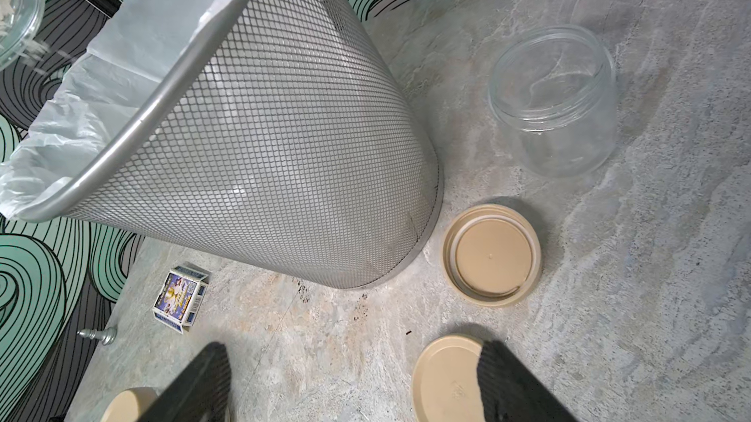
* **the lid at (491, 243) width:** 81 mm
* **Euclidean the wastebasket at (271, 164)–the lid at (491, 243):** 217 mm
